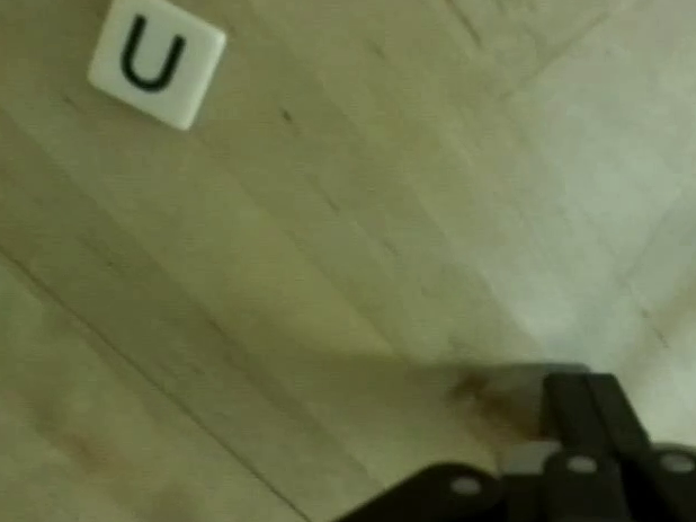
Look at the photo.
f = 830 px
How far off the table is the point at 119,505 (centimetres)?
Its height is 0.0 centimetres.
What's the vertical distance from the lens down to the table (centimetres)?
It's 15.6 centimetres up.
